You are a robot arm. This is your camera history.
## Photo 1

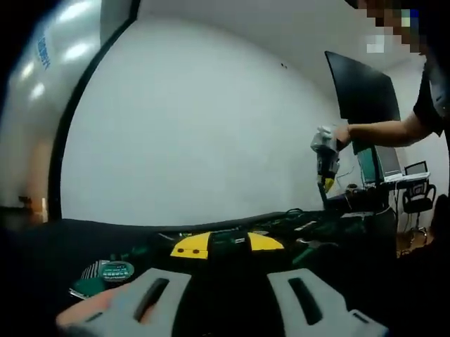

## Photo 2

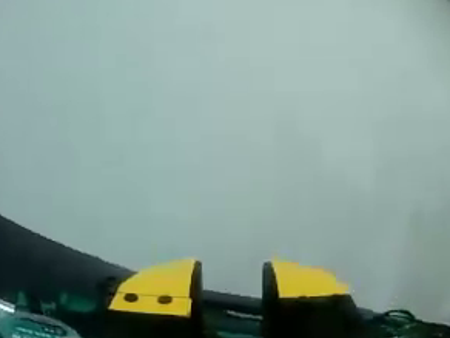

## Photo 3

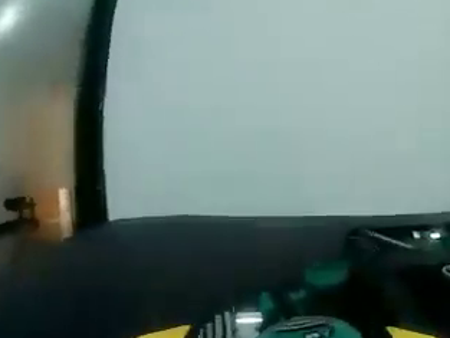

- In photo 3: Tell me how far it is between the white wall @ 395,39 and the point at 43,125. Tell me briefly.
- Estimated: 0.748 m.
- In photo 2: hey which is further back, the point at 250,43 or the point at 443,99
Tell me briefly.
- The point at 443,99 is more distant.
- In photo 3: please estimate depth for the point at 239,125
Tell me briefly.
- It's about 0.614 m away.
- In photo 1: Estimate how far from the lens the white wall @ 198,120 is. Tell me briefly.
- Around 0.740 m.
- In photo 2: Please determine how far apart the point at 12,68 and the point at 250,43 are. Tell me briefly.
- approx 0.574 m
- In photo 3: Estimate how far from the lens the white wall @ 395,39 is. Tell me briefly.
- About 0.526 m from the camera.
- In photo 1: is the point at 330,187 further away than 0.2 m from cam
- yes
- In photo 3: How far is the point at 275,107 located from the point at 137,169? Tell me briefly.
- They're about 0.330 m apart.
